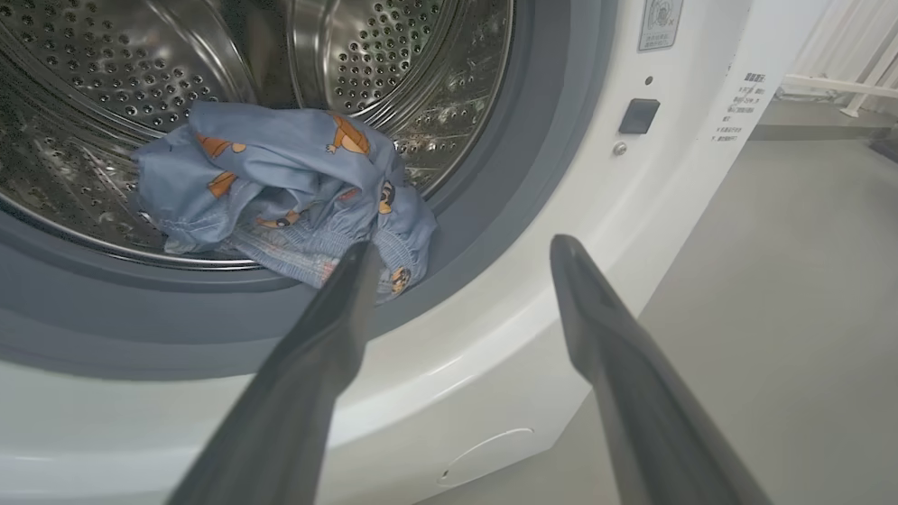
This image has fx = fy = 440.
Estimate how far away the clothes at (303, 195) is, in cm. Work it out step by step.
Real size ≈ 18.1 cm
Endpoints: (135, 155), (436, 227)
Apparent size = √((436 - 135)² + (227 - 155)²) = 309 px
Depth = focal length · real size / apparent size = 440 · 18.1 / 309 = 25.8 cm
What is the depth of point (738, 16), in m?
0.225
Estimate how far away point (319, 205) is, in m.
0.298
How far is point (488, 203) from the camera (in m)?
0.274
